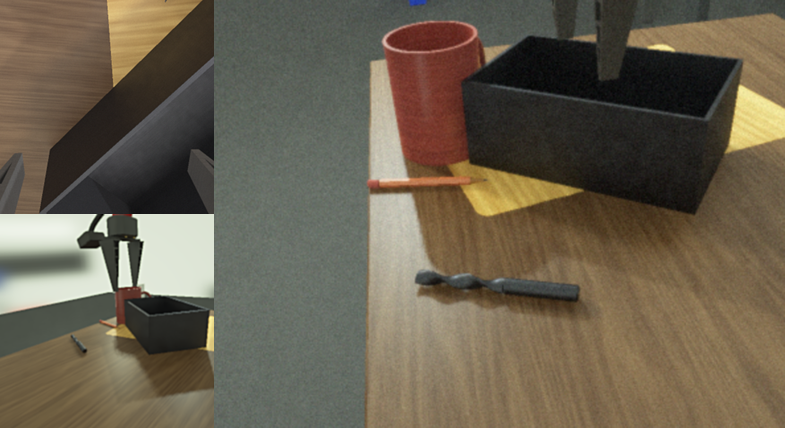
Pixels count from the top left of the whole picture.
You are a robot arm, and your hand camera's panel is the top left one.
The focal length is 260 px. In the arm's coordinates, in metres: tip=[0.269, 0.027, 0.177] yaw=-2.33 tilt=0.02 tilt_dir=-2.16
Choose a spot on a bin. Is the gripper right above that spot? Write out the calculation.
Bin: at (205, 117)
Spot straight below the gripper: (91, 77)
Gap right in the image: about 0.113 m
Gap up in the image: about -0.044 m
Image right, in the arm's axes = (cos(yaw), sin(yaw)) = (cos(-2.33), sin(-2.33)) = (-0.688, -0.725)
Image up, in the arm's axes = (-sin(yaw), cos(yaw)) = (0.725, -0.688)
Move = gap right * image right + gap up * image up = 0.113 * (-0.688, -0.725) + (-0.044) * (0.725, -0.688) = (-0.110, -0.052) m
New position = tip + move = (0.269, 0.027) + (-0.110, -0.052) = (0.159, -0.025) m
Distance to move = sqrt((-0.110)^2 + (-0.052)^2) = 0.122 m
Lined up (within 0.02 m)? 0.122 >= 0.02, so no
